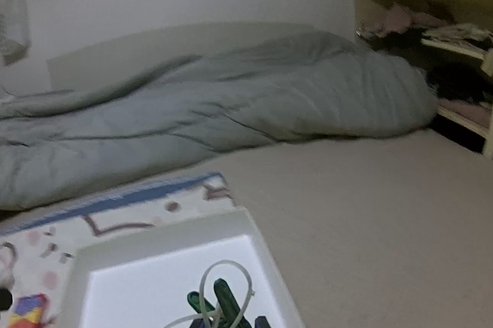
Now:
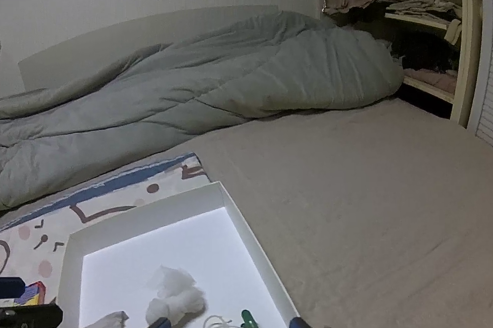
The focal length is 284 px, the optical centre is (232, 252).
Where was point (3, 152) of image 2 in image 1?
[22, 151]
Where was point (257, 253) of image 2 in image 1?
[280, 293]
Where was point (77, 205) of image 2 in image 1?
[91, 215]
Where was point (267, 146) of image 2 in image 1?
[296, 171]
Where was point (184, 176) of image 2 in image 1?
[206, 197]
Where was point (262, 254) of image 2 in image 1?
[287, 296]
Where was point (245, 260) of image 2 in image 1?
[265, 299]
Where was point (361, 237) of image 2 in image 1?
[391, 280]
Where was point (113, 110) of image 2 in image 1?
[138, 118]
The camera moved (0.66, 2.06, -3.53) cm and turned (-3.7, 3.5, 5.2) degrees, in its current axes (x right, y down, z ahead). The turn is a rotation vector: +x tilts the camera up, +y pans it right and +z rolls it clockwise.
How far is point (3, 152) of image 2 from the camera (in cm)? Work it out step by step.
Match in image 1: (22, 151)
Lens distortion: too large to triangulate
Depth ≈ 60.5 cm
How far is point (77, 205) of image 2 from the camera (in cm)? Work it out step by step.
Match in image 1: (91, 215)
Lens distortion: too large to triangulate
Depth ≈ 51.8 cm
